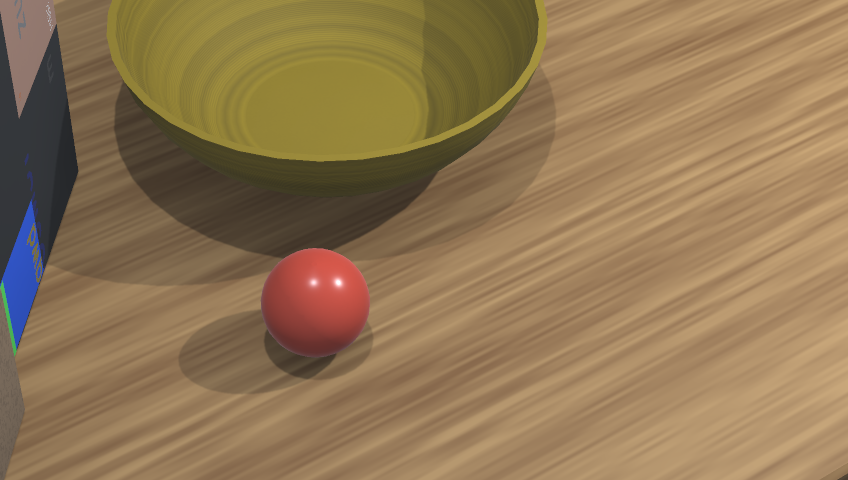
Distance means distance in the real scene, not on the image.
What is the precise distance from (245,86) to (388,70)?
5.3 centimetres

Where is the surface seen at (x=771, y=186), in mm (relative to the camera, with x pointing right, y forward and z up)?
(122, 646, 19)

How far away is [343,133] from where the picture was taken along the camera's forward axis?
2.153ft

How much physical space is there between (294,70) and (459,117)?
6.9 centimetres

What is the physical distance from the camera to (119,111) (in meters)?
0.67

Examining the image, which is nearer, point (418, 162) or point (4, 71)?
point (4, 71)

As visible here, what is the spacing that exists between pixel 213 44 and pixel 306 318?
0.511 feet

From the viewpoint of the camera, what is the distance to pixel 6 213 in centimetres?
55.9

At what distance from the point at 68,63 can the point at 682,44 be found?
23.2cm

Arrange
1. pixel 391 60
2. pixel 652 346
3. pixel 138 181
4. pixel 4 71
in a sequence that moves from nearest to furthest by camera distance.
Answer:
1. pixel 4 71
2. pixel 652 346
3. pixel 138 181
4. pixel 391 60

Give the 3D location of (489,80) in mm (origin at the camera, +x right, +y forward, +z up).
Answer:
(23, 656, 57)

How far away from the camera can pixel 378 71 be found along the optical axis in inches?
26.85

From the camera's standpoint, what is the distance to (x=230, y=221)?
0.63m

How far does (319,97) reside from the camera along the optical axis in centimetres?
67.1

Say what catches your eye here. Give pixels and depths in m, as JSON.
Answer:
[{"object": "bowl", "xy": [326, 83], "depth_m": 0.676}]

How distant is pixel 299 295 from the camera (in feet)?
1.84

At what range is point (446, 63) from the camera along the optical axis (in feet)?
2.22

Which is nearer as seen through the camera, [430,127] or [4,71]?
[4,71]
